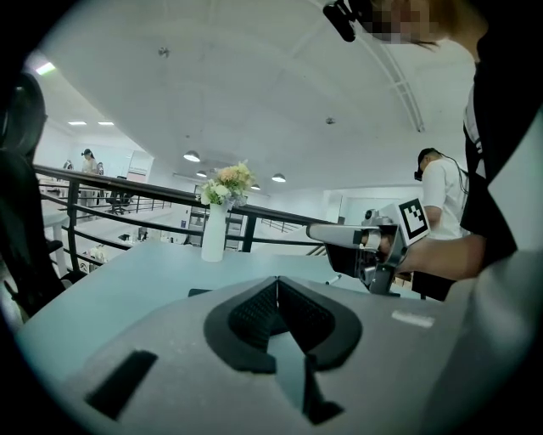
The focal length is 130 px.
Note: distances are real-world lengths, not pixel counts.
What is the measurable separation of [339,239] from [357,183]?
3.731 meters

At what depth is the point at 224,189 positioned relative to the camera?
442 mm

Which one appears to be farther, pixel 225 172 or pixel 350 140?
pixel 350 140

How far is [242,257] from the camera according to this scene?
62.4cm

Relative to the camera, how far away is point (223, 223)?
510mm

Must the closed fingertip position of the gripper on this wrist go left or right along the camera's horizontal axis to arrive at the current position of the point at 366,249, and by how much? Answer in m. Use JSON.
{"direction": "right", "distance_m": 0.118}

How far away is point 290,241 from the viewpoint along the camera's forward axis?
1.074 metres

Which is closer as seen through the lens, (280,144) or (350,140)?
(350,140)

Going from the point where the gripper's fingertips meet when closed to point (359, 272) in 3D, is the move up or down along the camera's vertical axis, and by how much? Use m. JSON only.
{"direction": "down", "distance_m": 0.042}

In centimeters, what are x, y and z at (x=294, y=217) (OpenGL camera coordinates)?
(15.0, -1.3, -102.4)

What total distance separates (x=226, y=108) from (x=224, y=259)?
388.0cm

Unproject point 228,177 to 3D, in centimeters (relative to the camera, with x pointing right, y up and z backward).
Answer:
(-17.6, 14.2, -44.9)

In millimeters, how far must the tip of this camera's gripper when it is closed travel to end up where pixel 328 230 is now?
97

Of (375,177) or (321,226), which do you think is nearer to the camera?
(321,226)

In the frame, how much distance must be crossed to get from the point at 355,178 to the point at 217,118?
432.0cm

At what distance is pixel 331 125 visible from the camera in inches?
112.37

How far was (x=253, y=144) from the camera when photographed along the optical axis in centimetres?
429.9

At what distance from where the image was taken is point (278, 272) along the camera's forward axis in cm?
53.3

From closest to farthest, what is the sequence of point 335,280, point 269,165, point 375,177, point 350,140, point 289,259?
point 335,280 < point 289,259 < point 375,177 < point 350,140 < point 269,165

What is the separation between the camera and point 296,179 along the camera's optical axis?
5.277 metres

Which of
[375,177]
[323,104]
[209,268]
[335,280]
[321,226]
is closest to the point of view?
[321,226]

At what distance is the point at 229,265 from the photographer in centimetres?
49.6

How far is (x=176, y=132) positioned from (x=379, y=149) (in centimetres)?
583.8

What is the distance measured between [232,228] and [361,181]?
6.588 metres

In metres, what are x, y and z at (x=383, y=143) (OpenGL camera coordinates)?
(2.775, 1.882, -2.500)

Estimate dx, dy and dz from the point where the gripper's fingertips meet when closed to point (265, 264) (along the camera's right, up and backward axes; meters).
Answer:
(-0.061, -0.183, -0.482)

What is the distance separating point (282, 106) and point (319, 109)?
89.9cm
